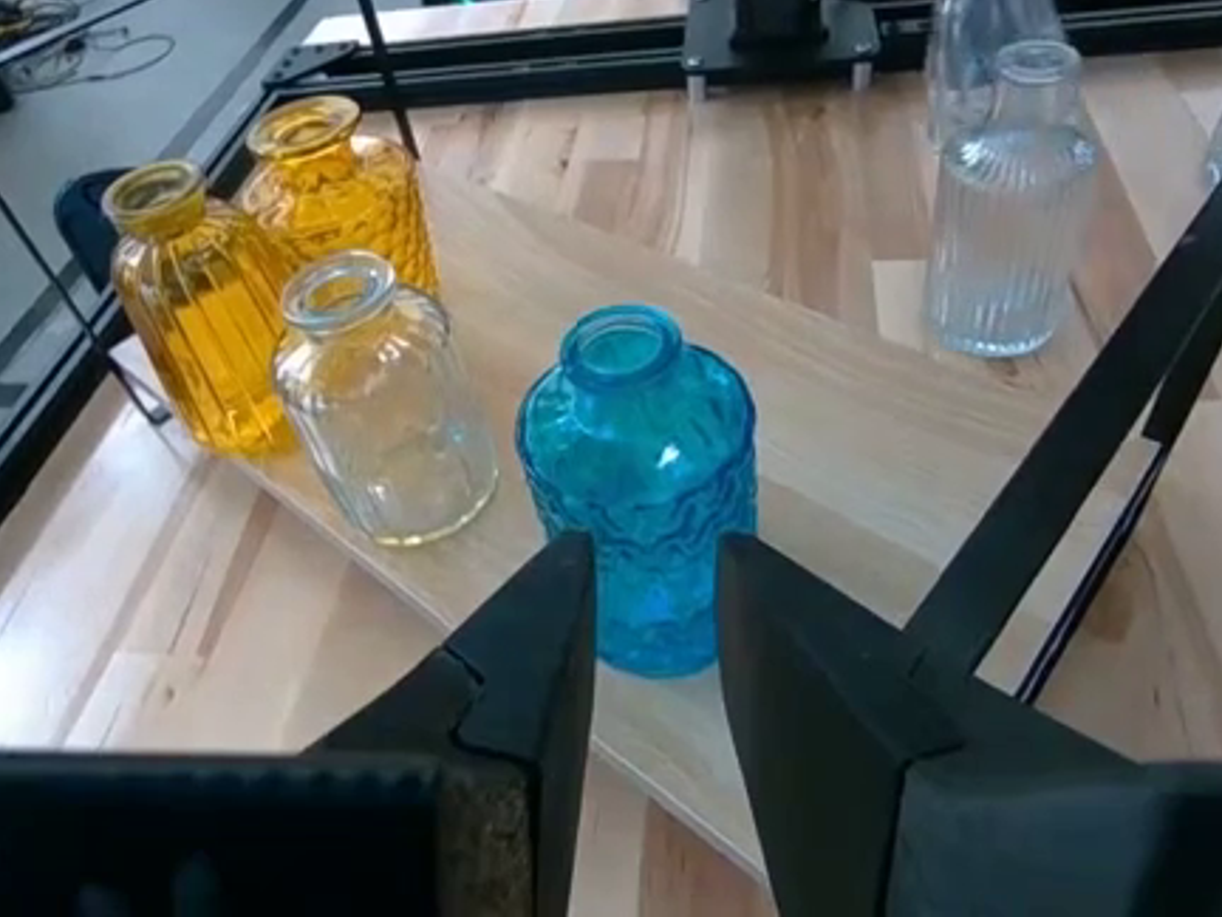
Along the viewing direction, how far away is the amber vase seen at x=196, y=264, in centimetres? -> I'd say 32.5 centimetres.
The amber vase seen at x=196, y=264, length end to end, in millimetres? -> It measures roughly 116 millimetres.
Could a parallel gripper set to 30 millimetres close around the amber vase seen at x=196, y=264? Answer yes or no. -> No
